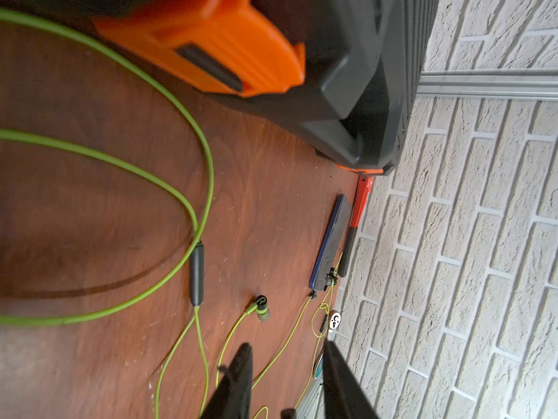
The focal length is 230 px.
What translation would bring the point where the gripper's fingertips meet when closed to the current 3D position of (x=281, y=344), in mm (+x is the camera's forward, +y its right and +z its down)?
(196, -1, 105)

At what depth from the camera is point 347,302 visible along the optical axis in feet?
1.992

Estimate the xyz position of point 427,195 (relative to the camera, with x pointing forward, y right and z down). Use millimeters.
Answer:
(537, 352, -32)

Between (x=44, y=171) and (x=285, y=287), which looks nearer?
(x=44, y=171)

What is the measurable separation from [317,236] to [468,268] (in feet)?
1.329

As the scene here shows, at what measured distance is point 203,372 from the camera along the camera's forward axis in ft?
0.550

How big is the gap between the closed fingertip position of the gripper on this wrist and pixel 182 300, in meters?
0.074

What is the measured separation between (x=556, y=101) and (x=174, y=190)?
710 mm

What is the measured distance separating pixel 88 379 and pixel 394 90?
0.231 metres

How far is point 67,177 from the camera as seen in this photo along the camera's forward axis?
0.272 ft

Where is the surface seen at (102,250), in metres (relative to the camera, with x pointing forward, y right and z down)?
(0.096, -0.070, 0.015)

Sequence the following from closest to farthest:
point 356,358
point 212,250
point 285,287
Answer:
point 212,250 → point 285,287 → point 356,358

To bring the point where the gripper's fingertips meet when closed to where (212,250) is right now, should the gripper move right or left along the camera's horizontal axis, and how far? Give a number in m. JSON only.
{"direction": "left", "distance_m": 0.047}

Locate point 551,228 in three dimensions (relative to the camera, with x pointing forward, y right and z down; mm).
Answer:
(428, 533, 35)

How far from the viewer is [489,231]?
474 mm

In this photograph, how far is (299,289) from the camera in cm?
30.6

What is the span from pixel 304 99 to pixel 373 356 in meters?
0.658

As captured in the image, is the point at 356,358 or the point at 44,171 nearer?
the point at 44,171

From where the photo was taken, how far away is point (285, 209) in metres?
0.222

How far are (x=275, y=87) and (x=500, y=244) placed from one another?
0.616 metres

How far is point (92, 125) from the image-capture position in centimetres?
8.6

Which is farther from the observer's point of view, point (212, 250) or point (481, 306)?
point (481, 306)

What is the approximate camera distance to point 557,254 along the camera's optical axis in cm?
42.0

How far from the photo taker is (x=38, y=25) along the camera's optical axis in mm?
70

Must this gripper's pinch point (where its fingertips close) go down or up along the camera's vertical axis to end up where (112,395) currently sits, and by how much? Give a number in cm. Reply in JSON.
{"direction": "down", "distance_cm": 2.9}

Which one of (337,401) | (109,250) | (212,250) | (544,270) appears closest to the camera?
(337,401)

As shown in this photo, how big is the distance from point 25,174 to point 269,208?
5.56 inches
